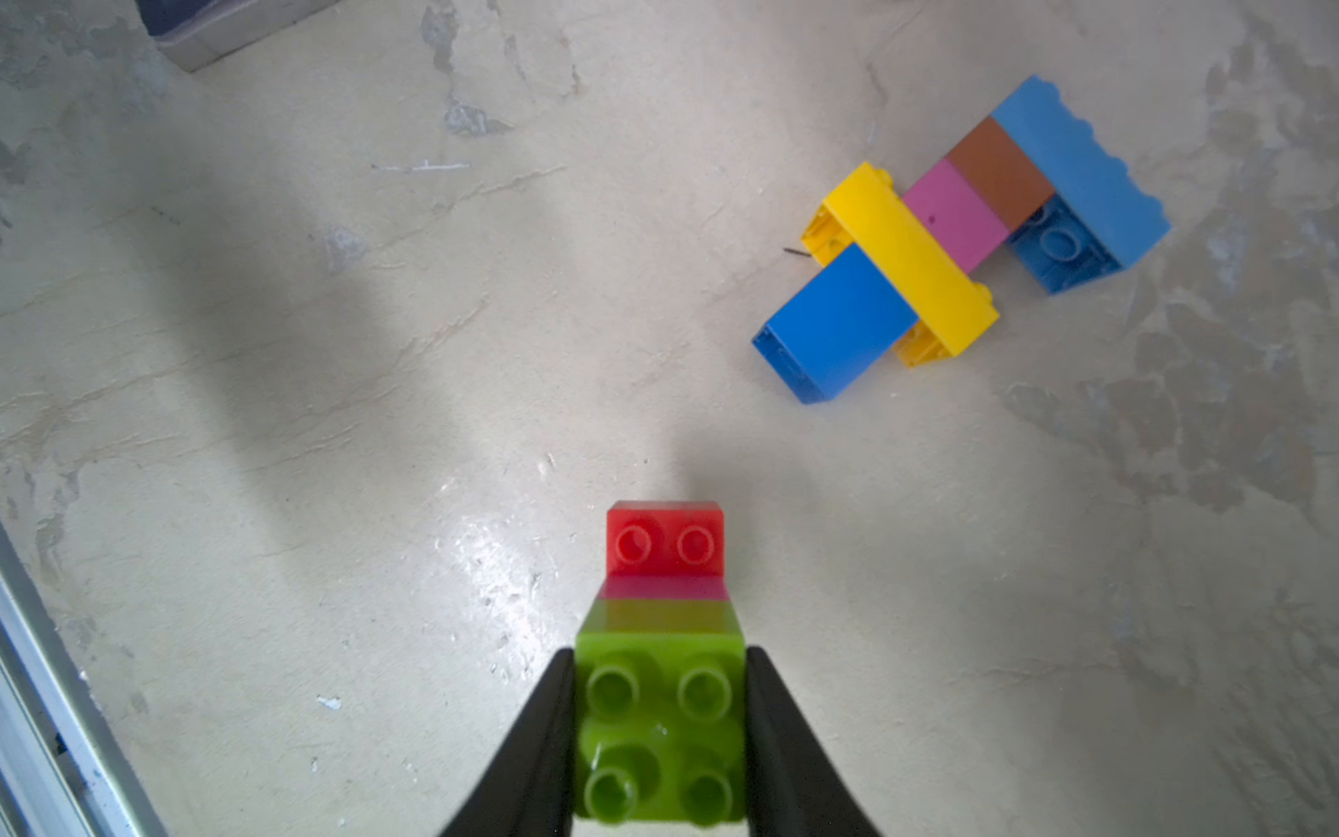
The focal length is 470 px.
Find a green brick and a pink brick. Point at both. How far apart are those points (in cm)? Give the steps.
Green brick: pixel (657, 649), depth ≈ 8.5 cm
Pink brick: pixel (941, 199), depth ≈ 15.1 cm
Offset across the image ≈ 13.8 cm
Depth offset = 15.1 - 8.5 = 6.6 cm
Distance = √(offset across the image² + depth offset²) = √(13.8² + 6.6²) = 15.3 cm
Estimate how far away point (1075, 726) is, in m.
0.176
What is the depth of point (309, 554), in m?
0.187
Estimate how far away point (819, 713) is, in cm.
17.9
